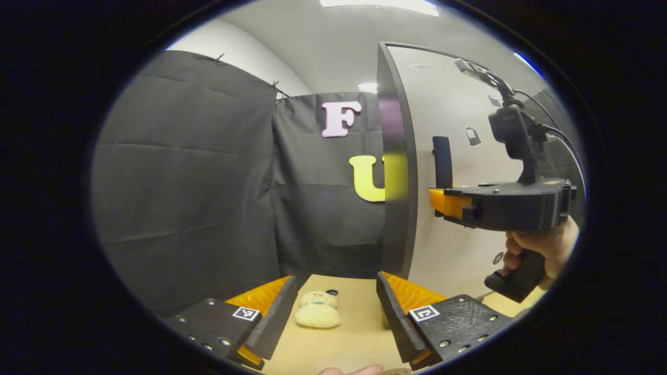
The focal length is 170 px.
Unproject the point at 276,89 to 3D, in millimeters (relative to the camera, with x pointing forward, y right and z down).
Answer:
(1239, -536, -1083)

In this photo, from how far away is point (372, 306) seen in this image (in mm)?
507

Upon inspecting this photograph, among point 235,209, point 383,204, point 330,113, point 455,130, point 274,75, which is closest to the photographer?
point 455,130

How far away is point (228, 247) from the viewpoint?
2.597 feet

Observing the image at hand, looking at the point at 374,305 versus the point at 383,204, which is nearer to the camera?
the point at 374,305

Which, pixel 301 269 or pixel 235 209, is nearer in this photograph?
pixel 235 209

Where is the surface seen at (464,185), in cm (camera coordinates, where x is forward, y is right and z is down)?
(24.8, 25.3, -1.0)

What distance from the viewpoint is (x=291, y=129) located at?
3.844 ft

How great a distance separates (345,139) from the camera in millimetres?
1130

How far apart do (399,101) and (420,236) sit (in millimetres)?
306

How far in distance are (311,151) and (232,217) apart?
0.723 meters

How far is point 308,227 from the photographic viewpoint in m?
1.083

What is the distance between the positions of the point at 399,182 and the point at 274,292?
334mm

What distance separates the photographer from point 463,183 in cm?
24.9

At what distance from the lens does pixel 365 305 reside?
1.691 feet

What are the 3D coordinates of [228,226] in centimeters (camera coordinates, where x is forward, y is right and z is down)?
(81.4, -61.0, 23.9)

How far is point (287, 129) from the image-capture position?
1167 mm

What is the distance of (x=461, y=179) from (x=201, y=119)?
1.130 metres

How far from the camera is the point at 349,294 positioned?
24.19 inches

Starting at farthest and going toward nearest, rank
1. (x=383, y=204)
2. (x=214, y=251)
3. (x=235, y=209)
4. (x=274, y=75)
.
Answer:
(x=274, y=75)
(x=383, y=204)
(x=235, y=209)
(x=214, y=251)

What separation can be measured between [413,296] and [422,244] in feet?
0.739

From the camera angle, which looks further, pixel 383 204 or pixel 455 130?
pixel 383 204

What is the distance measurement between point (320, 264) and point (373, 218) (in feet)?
1.740
